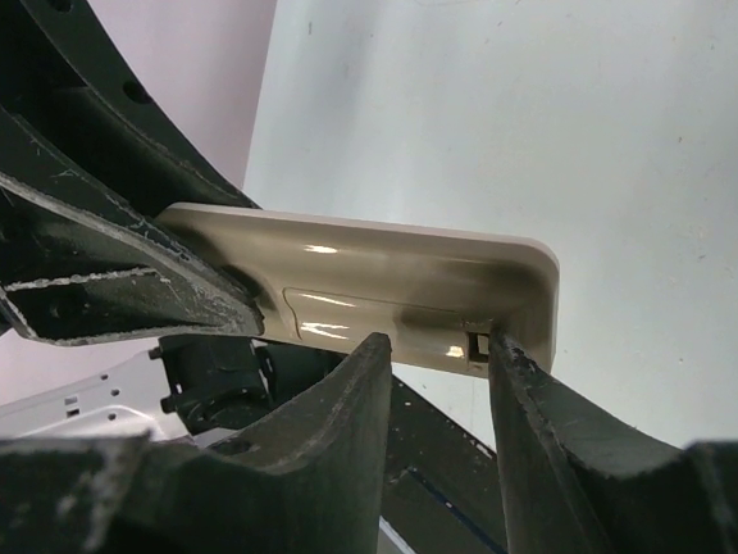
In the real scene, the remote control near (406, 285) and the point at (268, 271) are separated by 4.5 centimetres, point to point.
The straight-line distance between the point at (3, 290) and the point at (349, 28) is 44.5 centimetres.
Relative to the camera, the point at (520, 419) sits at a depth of 8.9 centimetres.
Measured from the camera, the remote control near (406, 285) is 15.2 centimetres away.
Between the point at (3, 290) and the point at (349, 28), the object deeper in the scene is the point at (349, 28).
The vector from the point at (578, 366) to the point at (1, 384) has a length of 67.7 centimetres.
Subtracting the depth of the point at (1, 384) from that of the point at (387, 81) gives -21.3 centimetres.
